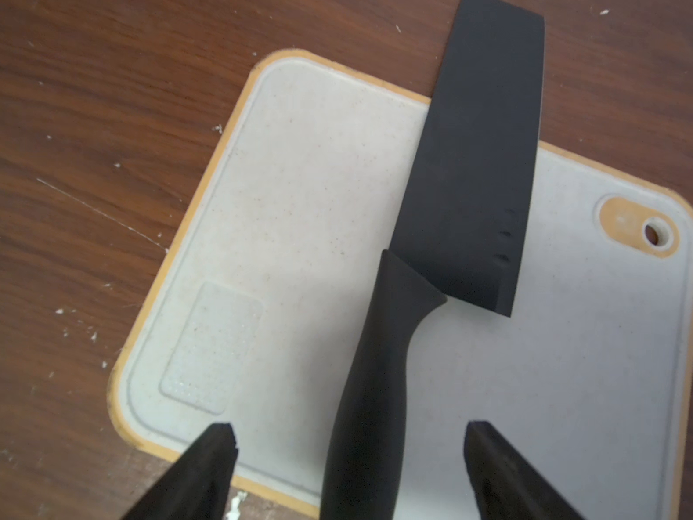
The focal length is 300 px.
To tow the black cleaver toward the nearer side edge of the picture, do you pull it right?
Answer:
Yes.
Does the black cleaver come before or after the image centre in a left-to-right scan?
Answer:
After.
Someone directly in front of the camera, looking back at it, wants to face the cutting board seen at (575, 373). Should they turn right or left?
Answer:
Left.
